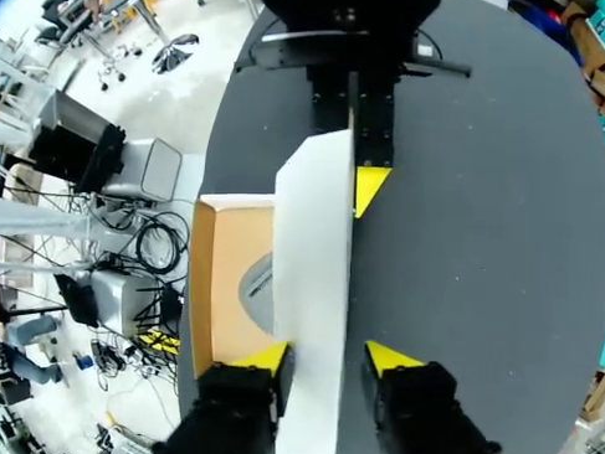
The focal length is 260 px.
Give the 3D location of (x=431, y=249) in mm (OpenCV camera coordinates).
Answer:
(137, 23, 252)

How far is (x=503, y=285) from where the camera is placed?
23.4cm

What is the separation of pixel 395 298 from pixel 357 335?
2.22 inches

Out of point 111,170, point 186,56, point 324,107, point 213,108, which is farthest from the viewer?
point 186,56

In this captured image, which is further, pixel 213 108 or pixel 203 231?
pixel 213 108

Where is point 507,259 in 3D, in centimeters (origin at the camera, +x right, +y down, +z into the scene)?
(24.2, 3.6, 23.7)

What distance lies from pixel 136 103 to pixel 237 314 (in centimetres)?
174.2

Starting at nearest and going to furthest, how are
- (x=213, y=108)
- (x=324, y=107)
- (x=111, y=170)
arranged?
(x=324, y=107)
(x=111, y=170)
(x=213, y=108)

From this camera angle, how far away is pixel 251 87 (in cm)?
30.6

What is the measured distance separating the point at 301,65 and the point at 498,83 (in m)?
0.349

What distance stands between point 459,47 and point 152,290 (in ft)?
3.937

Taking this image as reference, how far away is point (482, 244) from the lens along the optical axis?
24.4 centimetres

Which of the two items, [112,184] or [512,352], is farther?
[112,184]

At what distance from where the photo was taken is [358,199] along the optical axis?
0.152 metres

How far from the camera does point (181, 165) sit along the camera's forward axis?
3.428 feet

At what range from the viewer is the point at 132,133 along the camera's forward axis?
1.279 metres

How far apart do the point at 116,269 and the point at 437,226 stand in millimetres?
1179

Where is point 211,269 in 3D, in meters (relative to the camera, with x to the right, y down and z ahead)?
(-0.103, 0.047, 0.278)

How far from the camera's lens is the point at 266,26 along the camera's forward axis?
0.323m

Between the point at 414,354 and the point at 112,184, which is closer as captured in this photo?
the point at 414,354

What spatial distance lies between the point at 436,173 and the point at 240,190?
0.731ft

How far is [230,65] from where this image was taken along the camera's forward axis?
1238 millimetres

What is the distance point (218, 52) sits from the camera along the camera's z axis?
4.184 ft
